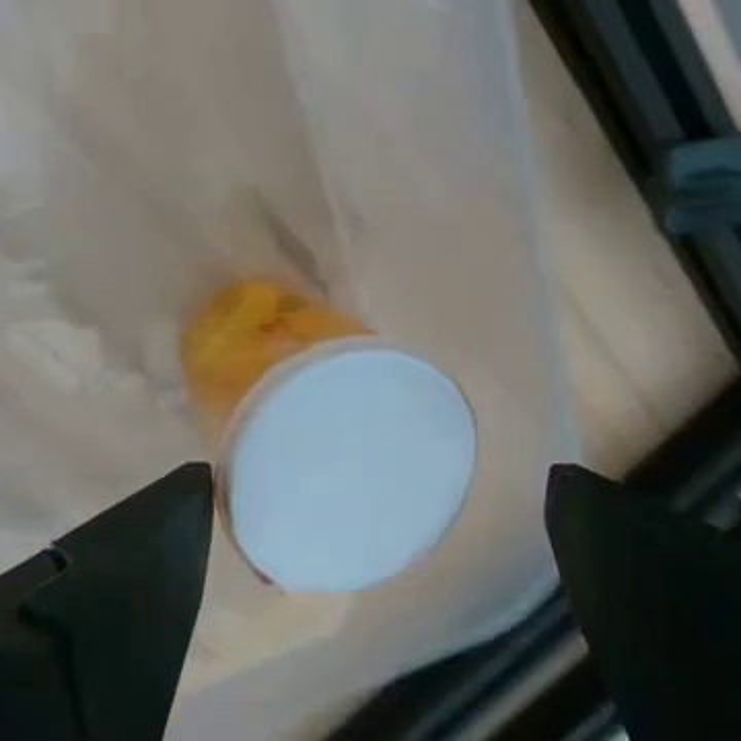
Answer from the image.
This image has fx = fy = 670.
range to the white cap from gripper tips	0.8 cm
